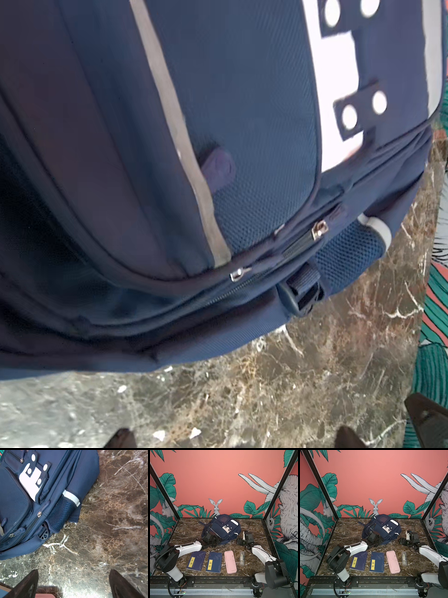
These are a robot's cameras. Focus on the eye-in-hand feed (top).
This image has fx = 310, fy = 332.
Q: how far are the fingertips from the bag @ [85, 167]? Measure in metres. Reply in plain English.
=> From the end effector fingertips to the bag @ [85, 167] it is 0.092 m.
